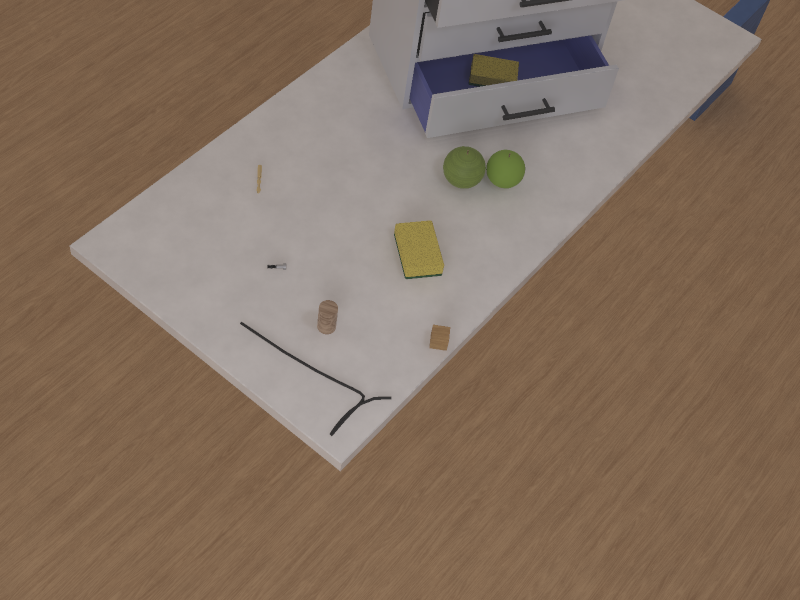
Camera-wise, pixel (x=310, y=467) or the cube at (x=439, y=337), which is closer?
the cube at (x=439, y=337)

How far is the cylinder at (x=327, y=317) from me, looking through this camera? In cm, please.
approx. 203 centimetres

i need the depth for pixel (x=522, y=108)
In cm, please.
approx. 238 centimetres

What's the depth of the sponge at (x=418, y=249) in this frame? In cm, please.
approx. 217 centimetres

